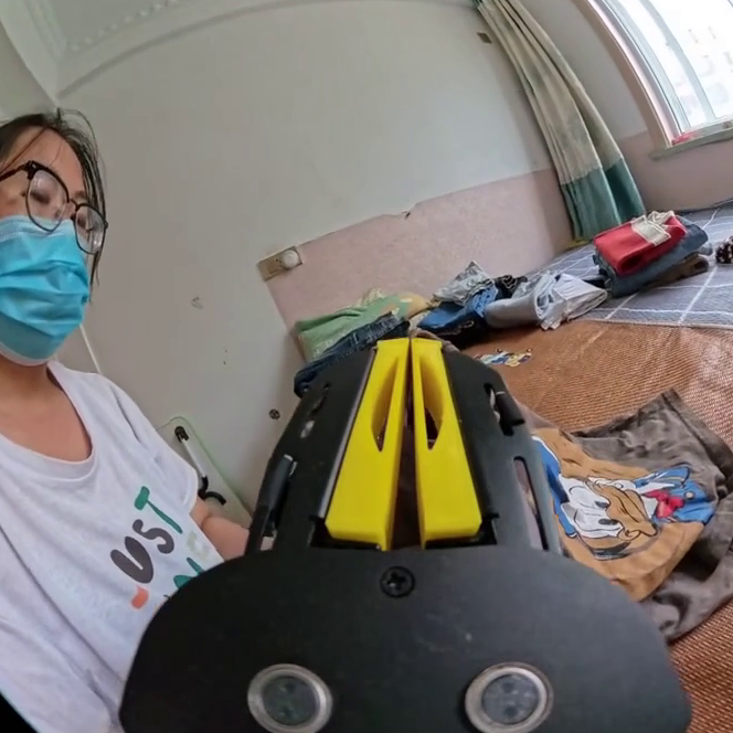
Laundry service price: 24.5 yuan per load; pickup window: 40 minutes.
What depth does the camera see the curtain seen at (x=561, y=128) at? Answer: 173 cm
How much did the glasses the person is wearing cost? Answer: The photo can't tell us what the glasses cost.
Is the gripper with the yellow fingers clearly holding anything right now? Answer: No, its yellow fingers are nearly closed and nothing can clearly be seen held between them.
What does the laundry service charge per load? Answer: 24.5 yuan per load
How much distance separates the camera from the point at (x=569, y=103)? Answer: 153 cm
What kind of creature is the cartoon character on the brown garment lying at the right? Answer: Duck
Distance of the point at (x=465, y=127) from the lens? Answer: 186 cm
